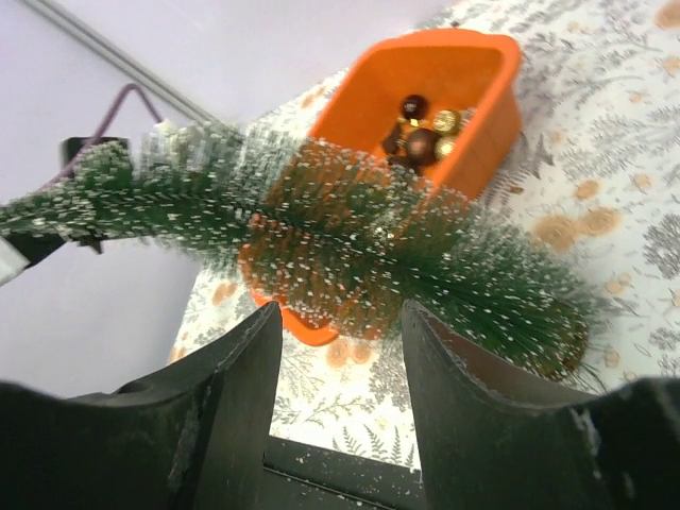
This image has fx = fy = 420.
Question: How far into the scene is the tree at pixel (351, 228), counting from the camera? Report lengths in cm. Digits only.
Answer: 21.9

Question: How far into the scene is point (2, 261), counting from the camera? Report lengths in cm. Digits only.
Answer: 41.6

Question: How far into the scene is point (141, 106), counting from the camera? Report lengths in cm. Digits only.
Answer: 95.4

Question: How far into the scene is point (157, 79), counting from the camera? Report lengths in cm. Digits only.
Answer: 96.3

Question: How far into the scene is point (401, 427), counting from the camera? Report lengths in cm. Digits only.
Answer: 43.8

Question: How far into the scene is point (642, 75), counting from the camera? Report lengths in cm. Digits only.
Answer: 41.8

